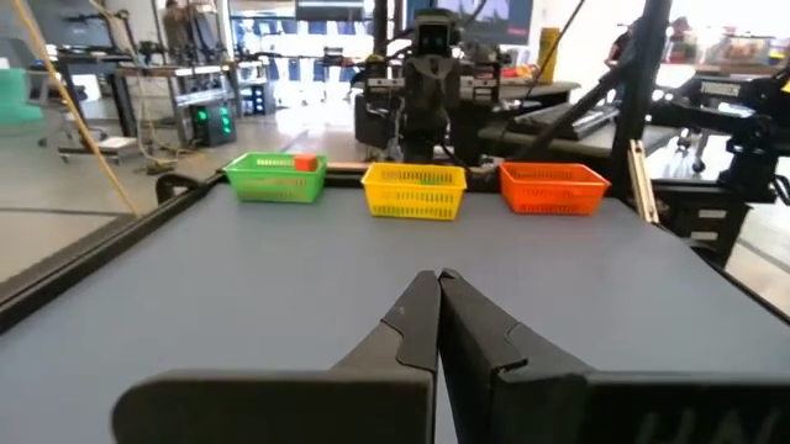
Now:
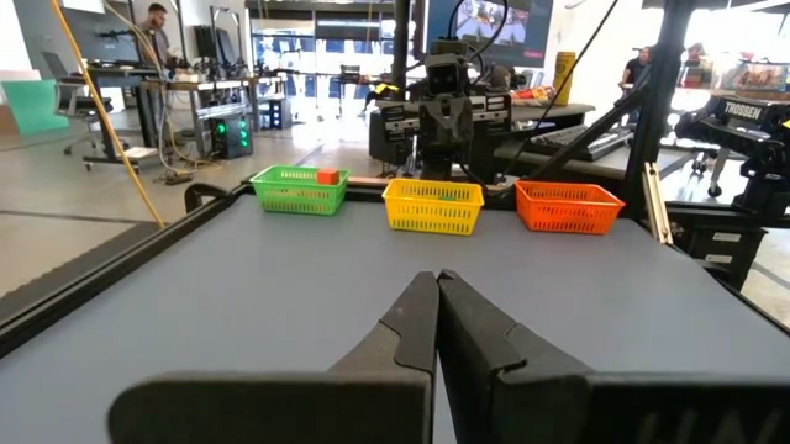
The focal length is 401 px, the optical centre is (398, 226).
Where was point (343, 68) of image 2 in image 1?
[327, 50]
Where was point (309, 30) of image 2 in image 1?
[289, 11]
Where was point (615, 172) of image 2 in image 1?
[600, 150]
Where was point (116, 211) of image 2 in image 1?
[97, 203]
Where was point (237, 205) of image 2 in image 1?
[212, 195]
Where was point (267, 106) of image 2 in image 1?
[249, 91]
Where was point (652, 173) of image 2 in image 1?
[638, 151]
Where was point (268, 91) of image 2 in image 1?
[250, 76]
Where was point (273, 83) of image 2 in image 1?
[254, 67]
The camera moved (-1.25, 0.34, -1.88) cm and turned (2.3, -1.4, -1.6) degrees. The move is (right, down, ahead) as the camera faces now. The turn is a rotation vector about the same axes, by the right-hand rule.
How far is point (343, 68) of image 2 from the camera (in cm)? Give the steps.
Same point in image 1: (327, 50)
Lens distortion: small
With the camera's turn undone = (327, 50) rotated by (-2.3, 1.4, 1.6) degrees = (343, 68)
Shift in x = 343 - 343 = 0 px, too small to triangulate
Depth: about 425.9 cm
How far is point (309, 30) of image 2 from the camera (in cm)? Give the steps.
Same point in image 1: (289, 11)
Lens distortion: small
With the camera's turn undone = (289, 11) rotated by (-2.3, 1.4, 1.6) degrees = (307, 30)
Shift in x = 307 - 309 = -2 px, too small to triangulate
Depth: about 418.2 cm
